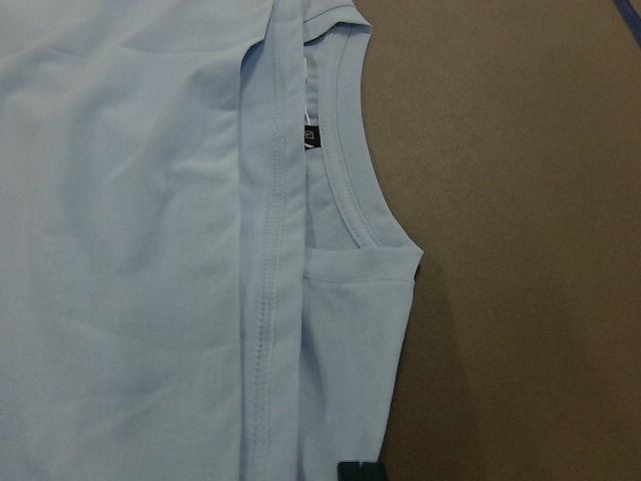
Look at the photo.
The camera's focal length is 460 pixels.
Give the depth of the spot at pixel (557, 345) relative to the camera. (Unit: centimeters)
Approximately 20.2 cm.
Which of the spot at pixel (597, 138) and the spot at pixel (244, 372) is at the greater distance from the camera?
The spot at pixel (597, 138).
Are the camera and the spot at pixel (118, 216) separated by more than 10 cm? Answer yes or no.
Yes.
Depth of the spot at pixel (55, 406) from the viewer? (Unit: centimeters)
Approximately 20.9 cm.
What is the distance between the camera and the spot at pixel (38, 459)? (Unit: centimeters)
Approximately 19.9 cm.
Tell me the distance from the viewpoint to the spot at pixel (430, 125). (Unit: centimeters)
Approximately 26.3 cm.
If you stretched a string from the spot at pixel (557, 345) straight to the spot at pixel (597, 138), how long would it be? (Unit: centimeters)
Approximately 11.9 cm.
